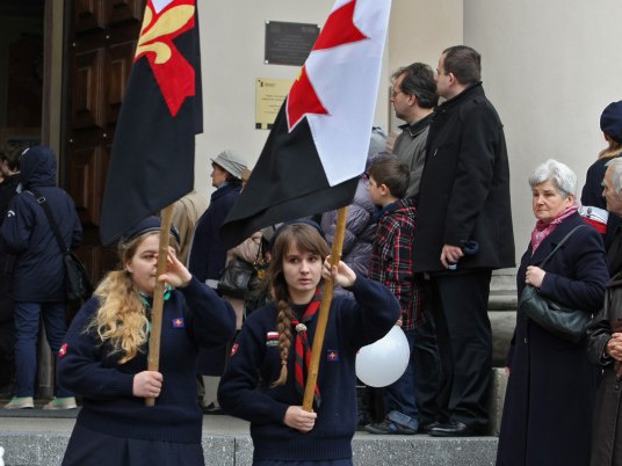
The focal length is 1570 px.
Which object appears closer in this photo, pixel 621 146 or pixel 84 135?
pixel 621 146

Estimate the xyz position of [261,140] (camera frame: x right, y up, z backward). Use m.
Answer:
(-0.36, 0.68, -11.52)

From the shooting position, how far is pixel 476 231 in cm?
876

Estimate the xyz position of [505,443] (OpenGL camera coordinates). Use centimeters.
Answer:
(96, -104, -777)

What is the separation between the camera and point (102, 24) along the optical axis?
11.7 meters

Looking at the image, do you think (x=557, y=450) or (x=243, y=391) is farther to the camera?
(x=557, y=450)

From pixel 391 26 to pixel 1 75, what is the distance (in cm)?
671

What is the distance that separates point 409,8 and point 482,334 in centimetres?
480

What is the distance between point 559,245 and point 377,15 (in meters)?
2.30

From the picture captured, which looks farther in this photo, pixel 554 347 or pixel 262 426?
pixel 554 347

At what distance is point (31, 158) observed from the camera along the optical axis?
33.1 ft

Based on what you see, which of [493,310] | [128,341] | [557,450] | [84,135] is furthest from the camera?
[84,135]

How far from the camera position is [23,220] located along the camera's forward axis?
996 centimetres

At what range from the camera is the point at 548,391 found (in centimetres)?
773

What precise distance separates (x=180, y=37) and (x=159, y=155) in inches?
18.0

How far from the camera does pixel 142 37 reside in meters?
5.97

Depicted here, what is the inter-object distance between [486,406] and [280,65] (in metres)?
3.64

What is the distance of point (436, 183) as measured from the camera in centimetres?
890

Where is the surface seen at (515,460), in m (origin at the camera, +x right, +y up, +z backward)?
(1.00, -1.12, -7.69)

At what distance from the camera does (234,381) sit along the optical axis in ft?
19.8

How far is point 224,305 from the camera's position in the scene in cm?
587

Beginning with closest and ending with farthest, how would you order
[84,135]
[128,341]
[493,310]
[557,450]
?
1. [128,341]
2. [557,450]
3. [493,310]
4. [84,135]

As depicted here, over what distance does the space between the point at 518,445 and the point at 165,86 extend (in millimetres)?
2866
